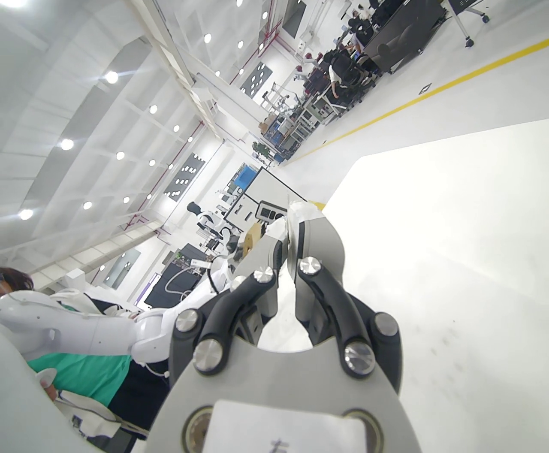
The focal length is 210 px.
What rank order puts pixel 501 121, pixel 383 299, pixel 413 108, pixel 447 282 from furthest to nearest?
pixel 413 108 → pixel 501 121 → pixel 383 299 → pixel 447 282

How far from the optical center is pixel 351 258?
17.07 inches

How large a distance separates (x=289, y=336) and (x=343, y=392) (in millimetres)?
464

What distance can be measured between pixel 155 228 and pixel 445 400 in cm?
696.0

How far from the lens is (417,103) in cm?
211.4

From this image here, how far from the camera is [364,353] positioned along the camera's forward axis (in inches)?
2.39

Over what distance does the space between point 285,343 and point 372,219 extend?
0.341m

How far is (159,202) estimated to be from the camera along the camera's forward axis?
19.953ft

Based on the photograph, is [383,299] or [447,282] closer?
[447,282]

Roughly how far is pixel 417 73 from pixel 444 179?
3.245m

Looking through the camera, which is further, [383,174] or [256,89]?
[256,89]

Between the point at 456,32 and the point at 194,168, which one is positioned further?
the point at 194,168

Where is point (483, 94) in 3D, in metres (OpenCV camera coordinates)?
(1.439, -0.859, 1.329)

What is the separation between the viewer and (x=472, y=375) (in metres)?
0.174

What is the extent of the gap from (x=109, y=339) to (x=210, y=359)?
0.623m

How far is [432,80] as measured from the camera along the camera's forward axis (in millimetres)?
2120

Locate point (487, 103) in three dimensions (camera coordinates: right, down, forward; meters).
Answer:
(1.380, -0.746, 1.254)

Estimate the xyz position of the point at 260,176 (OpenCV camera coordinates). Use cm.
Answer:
(-19.6, -45.3, 234.9)

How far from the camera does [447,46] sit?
2.262 m

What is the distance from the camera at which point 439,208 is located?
32.1 cm

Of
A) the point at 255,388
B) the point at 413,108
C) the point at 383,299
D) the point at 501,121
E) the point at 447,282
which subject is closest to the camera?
the point at 255,388

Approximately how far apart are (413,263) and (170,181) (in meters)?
6.830

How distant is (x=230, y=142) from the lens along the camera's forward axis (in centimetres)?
624.4
